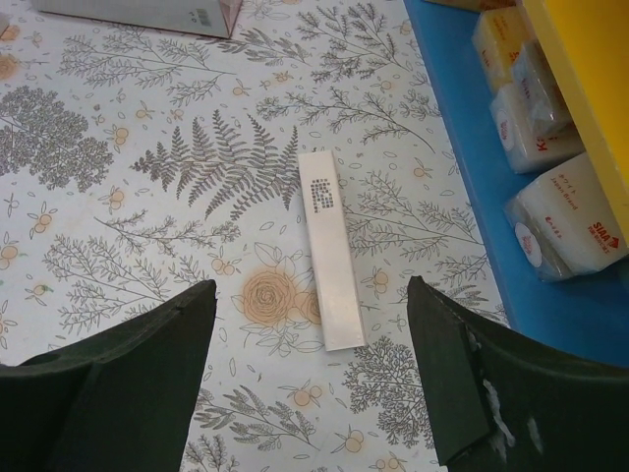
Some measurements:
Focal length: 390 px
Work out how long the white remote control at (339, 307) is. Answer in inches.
5.8
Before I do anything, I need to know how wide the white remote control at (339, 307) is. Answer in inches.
1.1
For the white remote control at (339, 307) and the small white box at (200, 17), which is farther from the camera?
small white box
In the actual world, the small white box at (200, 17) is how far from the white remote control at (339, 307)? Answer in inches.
11.1
